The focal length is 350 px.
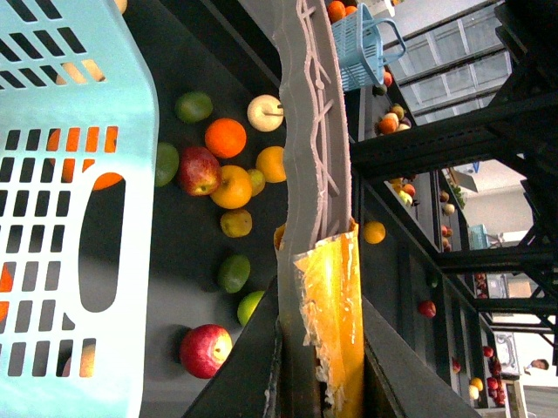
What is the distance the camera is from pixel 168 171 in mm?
530

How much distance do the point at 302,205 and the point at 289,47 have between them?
0.134 feet

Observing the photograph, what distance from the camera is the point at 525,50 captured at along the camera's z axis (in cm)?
94.7

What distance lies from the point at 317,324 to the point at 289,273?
1.2 cm

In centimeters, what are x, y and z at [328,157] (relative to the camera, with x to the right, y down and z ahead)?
(1.1, -1.3, 7.9)

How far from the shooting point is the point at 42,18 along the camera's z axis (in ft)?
0.693

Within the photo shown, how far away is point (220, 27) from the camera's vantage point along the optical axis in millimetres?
686

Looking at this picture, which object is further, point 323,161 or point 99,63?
point 99,63

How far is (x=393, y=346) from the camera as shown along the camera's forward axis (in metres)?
0.072

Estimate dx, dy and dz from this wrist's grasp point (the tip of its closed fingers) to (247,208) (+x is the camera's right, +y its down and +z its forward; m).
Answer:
(-0.075, -0.030, 0.635)

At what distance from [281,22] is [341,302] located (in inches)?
2.75

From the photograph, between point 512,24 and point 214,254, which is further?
point 512,24

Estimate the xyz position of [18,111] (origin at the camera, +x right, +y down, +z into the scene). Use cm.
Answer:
(-20.9, -8.2, 27.7)

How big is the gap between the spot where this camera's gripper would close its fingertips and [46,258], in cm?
23.7

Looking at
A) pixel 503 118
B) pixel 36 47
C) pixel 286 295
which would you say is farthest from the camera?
pixel 503 118

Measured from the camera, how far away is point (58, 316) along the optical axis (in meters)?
0.244

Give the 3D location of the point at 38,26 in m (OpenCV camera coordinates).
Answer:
(-0.148, -0.115, 0.213)

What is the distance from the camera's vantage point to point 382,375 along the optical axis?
65 millimetres

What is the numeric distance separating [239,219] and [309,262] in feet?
1.963

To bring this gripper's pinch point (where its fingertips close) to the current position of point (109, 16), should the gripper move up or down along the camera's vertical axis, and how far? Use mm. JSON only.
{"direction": "up", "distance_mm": 141}

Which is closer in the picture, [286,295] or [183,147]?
[286,295]

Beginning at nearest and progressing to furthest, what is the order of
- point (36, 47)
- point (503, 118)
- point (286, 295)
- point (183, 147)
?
point (286, 295) < point (36, 47) < point (183, 147) < point (503, 118)

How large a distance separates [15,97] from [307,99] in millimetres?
297

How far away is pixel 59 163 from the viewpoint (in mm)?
267

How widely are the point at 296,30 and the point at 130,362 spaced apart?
0.726 feet

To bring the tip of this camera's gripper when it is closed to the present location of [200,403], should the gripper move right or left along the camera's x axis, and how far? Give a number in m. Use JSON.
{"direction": "left", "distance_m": 0.022}

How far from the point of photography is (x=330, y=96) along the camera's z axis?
83mm
